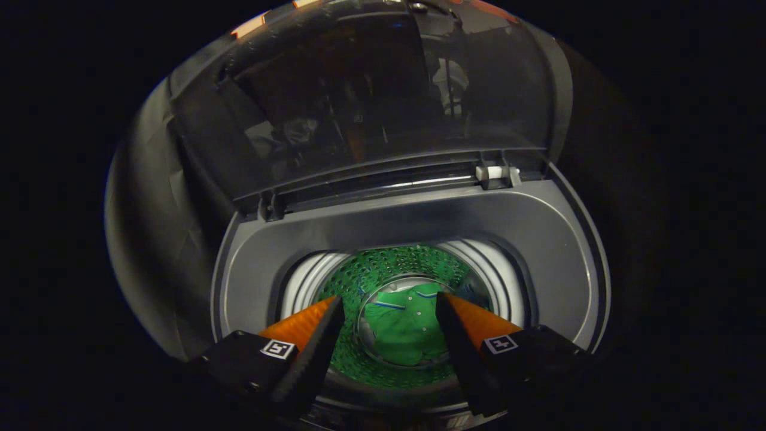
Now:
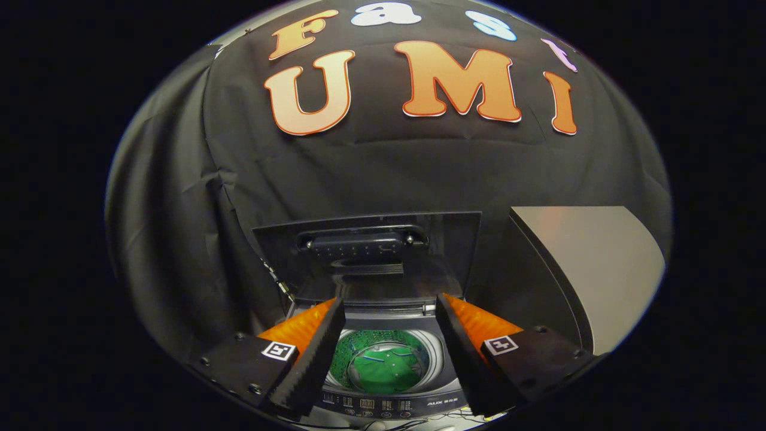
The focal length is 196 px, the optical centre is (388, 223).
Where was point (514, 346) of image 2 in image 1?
on the gripper
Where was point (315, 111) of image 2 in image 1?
out of view
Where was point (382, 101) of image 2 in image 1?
out of view
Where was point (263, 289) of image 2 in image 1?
hidden
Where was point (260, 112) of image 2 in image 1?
out of view
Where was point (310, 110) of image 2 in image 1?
out of view
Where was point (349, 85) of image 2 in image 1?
out of view
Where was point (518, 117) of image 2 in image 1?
out of view
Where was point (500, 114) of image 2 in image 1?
out of view
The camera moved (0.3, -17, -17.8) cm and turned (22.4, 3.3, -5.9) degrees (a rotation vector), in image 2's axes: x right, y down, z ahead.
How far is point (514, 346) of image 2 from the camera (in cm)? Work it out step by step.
In image 1: it moves with the camera, so can't triangulate
Depth by eye ≈ 5.7 cm
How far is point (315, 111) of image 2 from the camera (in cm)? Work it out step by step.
In image 1: out of view, so can't triangulate
Depth by eye ≈ 49.2 cm
